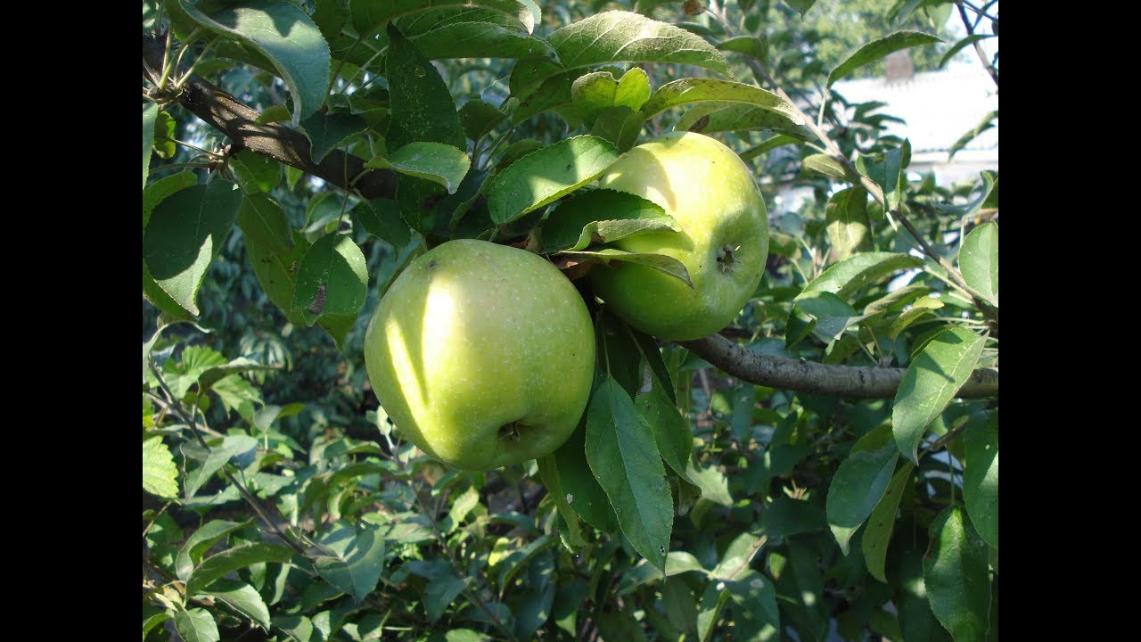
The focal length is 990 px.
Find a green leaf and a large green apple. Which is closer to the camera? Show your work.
Green leaf: pixel (615, 48), depth ≈ 37.1 cm
Large green apple: pixel (480, 356), depth ≈ 32.4 cm
Compare the depths: 32.4 < 37.1
Closer: large green apple
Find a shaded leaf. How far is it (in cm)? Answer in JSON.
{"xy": [630, 468], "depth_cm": 34.9}
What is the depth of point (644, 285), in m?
0.353
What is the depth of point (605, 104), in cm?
37.1
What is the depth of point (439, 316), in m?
0.326
